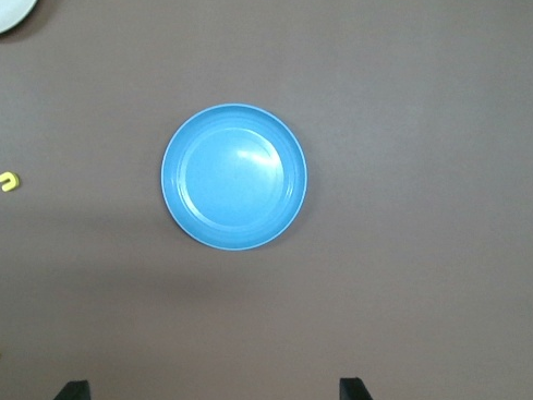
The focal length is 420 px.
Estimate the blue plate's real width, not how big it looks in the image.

It's about 196 mm across.

